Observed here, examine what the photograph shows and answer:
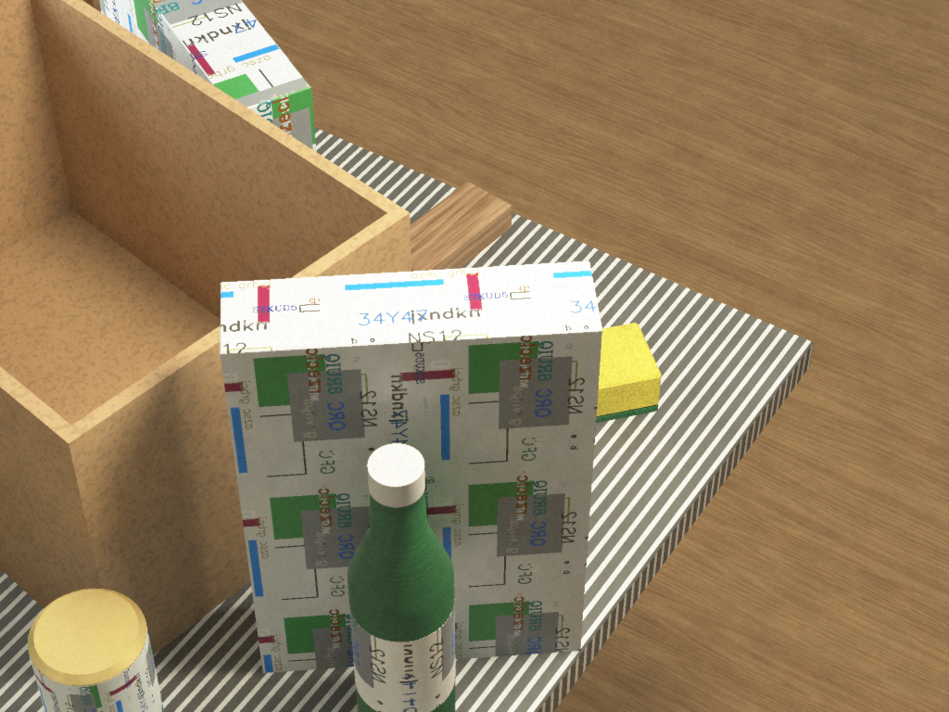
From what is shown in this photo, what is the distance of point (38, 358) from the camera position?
4.530ft

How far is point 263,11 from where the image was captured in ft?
10.32

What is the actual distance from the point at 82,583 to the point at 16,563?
94 millimetres

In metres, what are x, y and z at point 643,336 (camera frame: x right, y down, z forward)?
(0.119, -0.013, 1.350)

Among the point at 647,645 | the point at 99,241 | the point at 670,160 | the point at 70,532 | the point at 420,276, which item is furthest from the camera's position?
the point at 670,160

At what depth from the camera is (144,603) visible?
1165 mm

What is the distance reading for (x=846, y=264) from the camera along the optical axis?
107.15 inches

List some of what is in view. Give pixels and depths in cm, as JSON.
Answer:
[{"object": "block", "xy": [458, 229], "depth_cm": 144.5}]

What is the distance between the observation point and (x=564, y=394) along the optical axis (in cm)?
103.4

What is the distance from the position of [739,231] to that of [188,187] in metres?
1.55

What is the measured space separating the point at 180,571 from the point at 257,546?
95 millimetres

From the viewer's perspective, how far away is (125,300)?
1.42 m

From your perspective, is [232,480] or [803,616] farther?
[803,616]

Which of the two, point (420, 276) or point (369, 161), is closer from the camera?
point (420, 276)

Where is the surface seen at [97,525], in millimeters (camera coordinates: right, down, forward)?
(-214, 96, 1090)

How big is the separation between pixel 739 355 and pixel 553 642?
0.979 ft

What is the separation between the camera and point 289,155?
3.973 feet

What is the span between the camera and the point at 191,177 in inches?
52.05
